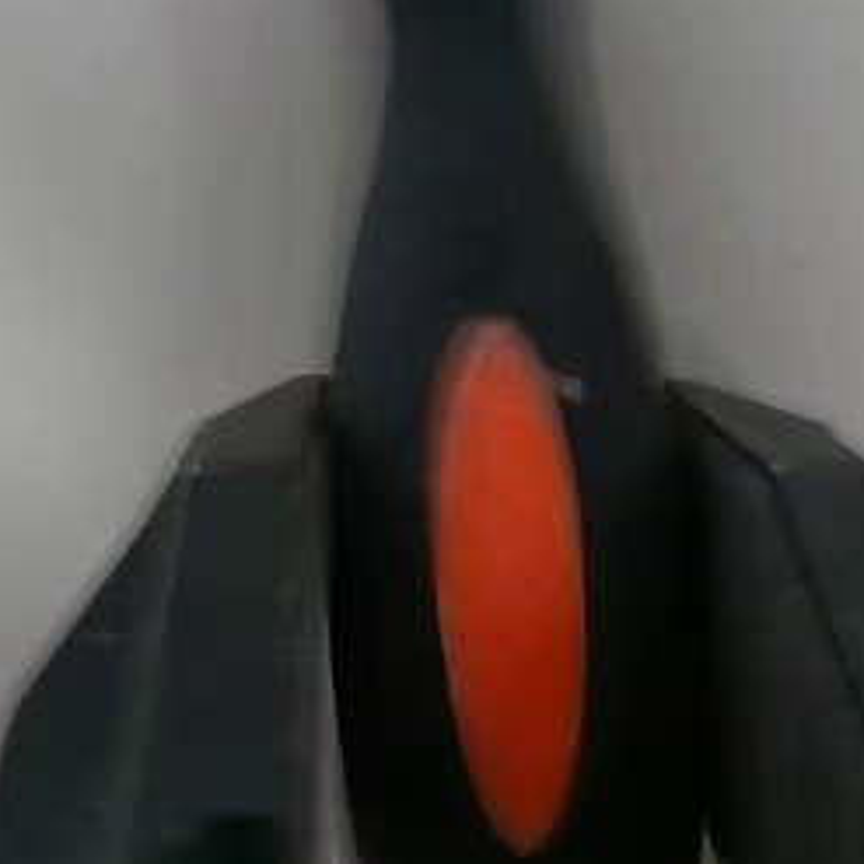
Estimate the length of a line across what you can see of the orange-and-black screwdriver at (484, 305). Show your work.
Real span ≈ 2.0 cm
Edges: (345, 308), (632, 303)
Apparent span = √((632 - 345)² + (308 - 303)²) = 287 px
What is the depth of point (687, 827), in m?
0.086
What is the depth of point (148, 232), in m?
0.105
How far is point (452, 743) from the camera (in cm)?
8.4
